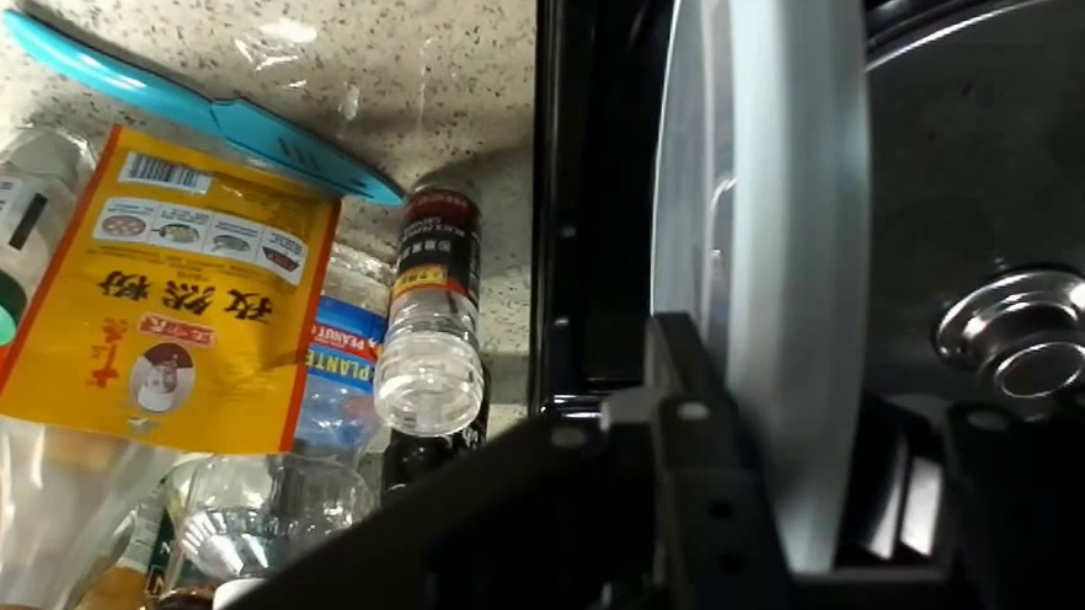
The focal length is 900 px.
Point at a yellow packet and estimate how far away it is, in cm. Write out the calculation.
Pixel: (166, 336)
Opposite edges: (50, 267), (307, 348)
Size in pixels = √((307 - 50)² + (348 - 267)²) = 269 px
Physical size ≈ 11.5 cm
Depth = focal length × physical size / size in pixels = 900 × 11.5 / 269 = 38.5 cm
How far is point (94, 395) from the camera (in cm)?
36.8
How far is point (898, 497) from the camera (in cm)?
10.1
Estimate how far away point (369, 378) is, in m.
0.469
